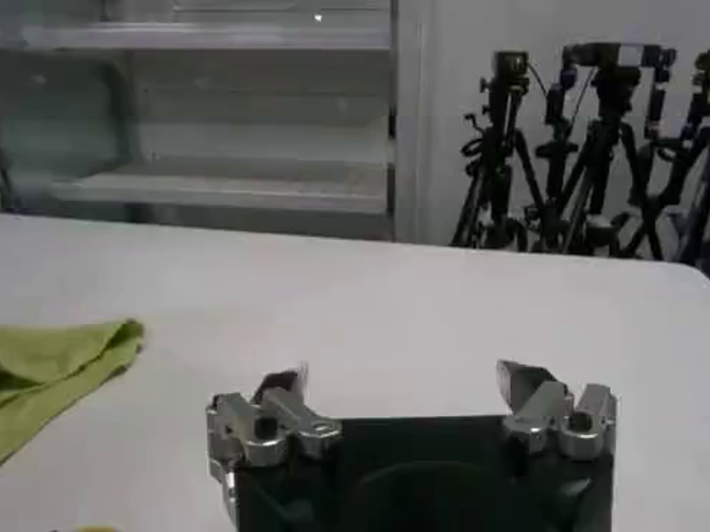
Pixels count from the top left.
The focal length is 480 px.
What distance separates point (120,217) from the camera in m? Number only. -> 1.63
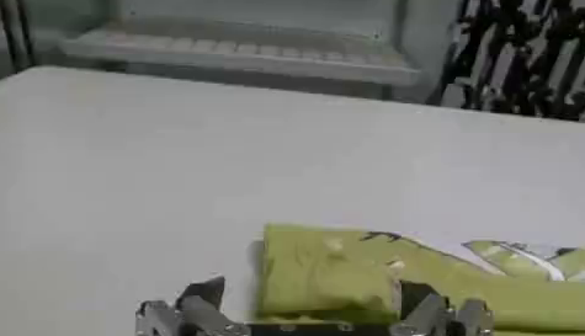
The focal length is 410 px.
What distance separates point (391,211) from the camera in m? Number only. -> 0.34
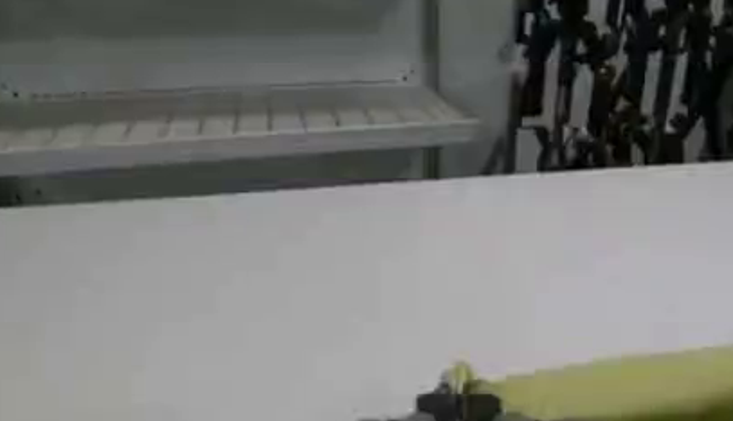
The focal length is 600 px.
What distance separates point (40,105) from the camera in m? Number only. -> 1.20
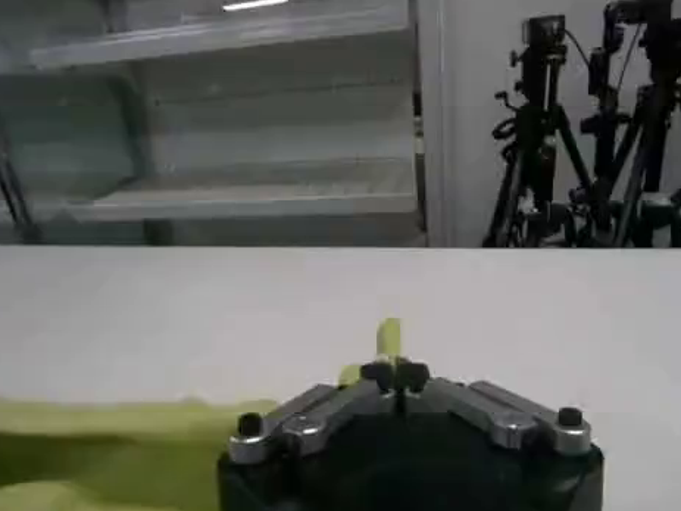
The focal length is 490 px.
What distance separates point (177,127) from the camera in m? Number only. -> 1.52
